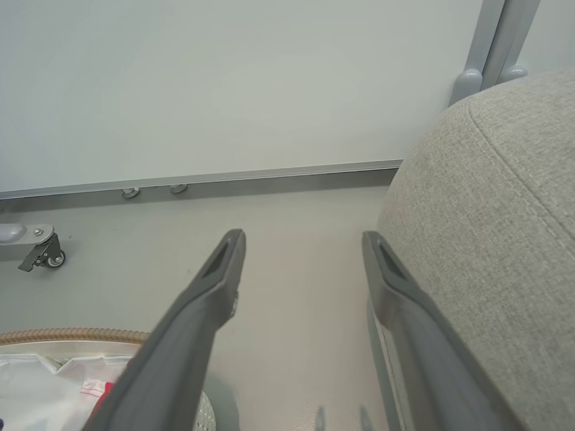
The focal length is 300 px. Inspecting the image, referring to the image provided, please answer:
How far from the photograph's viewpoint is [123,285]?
51.1cm

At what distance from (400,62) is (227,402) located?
1.704 feet

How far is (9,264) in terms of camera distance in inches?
22.61

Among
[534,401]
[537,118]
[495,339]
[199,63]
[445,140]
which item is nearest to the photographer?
[534,401]

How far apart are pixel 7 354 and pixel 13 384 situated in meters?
0.039

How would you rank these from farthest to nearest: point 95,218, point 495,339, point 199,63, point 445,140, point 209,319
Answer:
point 95,218, point 199,63, point 445,140, point 495,339, point 209,319

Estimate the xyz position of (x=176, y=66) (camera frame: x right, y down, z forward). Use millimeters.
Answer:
(-161, -217, 425)

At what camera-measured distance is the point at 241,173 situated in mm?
567

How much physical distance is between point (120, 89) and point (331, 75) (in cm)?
32.5

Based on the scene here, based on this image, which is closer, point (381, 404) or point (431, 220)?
point (431, 220)

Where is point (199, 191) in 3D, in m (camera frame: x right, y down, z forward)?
(-0.198, -0.054, 0.662)

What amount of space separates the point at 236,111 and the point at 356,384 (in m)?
0.431

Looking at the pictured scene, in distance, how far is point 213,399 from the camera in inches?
14.68

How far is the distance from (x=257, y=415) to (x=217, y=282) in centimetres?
35.3

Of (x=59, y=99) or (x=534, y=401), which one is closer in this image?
(x=534, y=401)

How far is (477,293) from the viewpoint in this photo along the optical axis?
0.139 m

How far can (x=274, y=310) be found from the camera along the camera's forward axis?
0.445 meters

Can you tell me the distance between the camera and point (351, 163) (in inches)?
21.52

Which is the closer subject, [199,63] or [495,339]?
[495,339]

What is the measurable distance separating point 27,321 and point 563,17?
933 mm

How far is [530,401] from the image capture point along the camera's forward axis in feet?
0.348

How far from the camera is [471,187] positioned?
160 mm

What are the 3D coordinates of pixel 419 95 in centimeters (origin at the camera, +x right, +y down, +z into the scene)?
(20.7, -18.7, 45.0)
